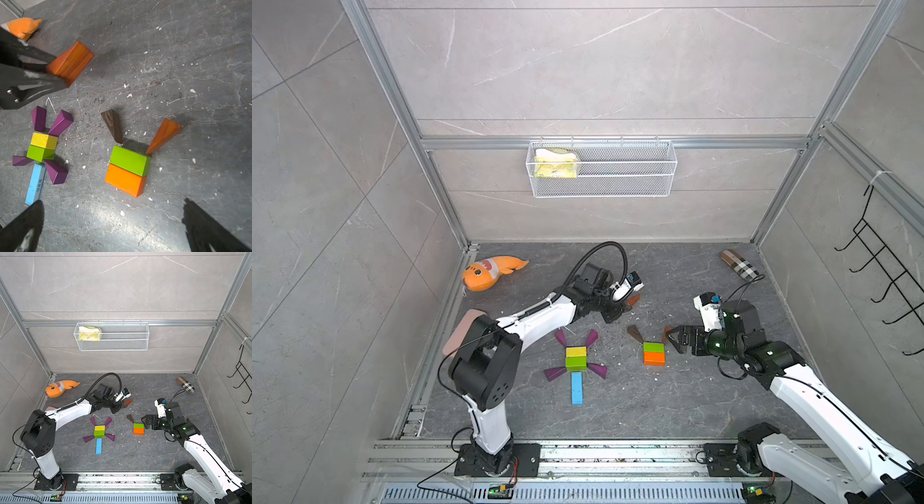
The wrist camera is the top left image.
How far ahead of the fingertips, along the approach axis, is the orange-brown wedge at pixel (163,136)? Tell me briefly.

Looks like 11.8 centimetres.

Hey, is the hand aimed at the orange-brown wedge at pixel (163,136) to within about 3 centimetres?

no

